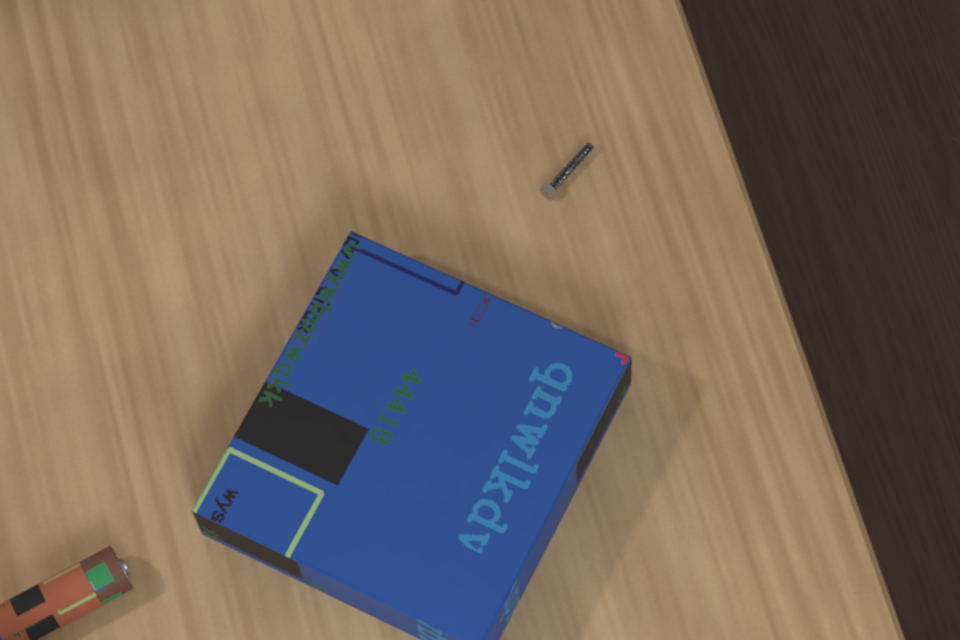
Work out how far the battery at (65, 597) is from the camera's viewpoint.
A: 0.76 m B: 0.35 m
A
Next: the box at (414, 446) or the surface at (773, 112), which is closer to the camera?
A: the box at (414, 446) B: the surface at (773, 112)
A
the camera and the surface at (55, 327) more than 0.3 m apart?
A: No B: Yes
B
